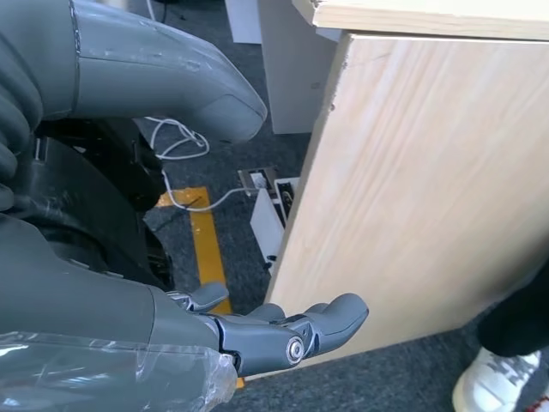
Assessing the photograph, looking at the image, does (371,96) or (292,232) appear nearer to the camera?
(371,96)

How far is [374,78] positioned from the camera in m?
0.261

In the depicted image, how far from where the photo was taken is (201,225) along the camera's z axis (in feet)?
3.232

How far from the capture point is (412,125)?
1.019ft

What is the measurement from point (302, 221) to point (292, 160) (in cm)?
80.3

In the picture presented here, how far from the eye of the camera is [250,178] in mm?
1083

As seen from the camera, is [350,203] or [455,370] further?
[455,370]

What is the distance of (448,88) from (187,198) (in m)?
0.828

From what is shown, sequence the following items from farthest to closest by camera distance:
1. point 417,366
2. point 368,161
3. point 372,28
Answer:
point 417,366 → point 368,161 → point 372,28

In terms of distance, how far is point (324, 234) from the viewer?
402 mm

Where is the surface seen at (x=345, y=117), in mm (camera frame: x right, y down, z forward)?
(53, -67, 281)

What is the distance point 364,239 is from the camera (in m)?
0.436

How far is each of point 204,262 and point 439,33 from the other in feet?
2.555

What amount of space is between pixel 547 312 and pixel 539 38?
1.806 feet

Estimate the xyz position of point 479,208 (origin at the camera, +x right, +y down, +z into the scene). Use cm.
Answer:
(25.2, 0.3, 45.9)

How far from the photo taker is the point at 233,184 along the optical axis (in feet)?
3.532

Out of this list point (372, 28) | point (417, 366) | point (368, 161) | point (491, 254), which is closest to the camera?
point (372, 28)

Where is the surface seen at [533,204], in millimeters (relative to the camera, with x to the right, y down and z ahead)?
(346, -2, 498)

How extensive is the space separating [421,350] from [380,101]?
2.566ft

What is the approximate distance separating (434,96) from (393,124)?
3.7cm

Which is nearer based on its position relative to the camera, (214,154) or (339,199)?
(339,199)

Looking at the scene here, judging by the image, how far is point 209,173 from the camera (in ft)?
3.575

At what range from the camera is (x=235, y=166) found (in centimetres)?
111.9
